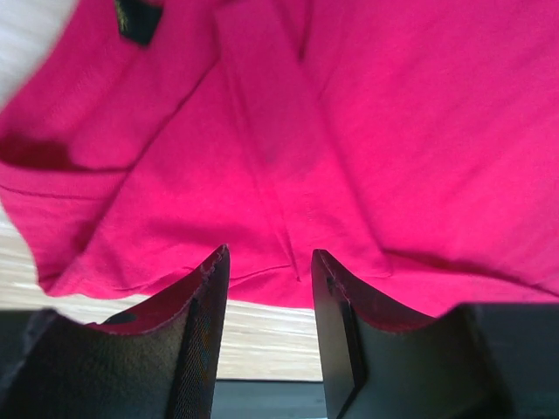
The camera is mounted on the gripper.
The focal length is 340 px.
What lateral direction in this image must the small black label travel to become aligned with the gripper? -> right
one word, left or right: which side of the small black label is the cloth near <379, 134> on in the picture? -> right
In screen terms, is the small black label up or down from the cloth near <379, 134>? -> up
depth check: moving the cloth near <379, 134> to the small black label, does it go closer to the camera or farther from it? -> closer
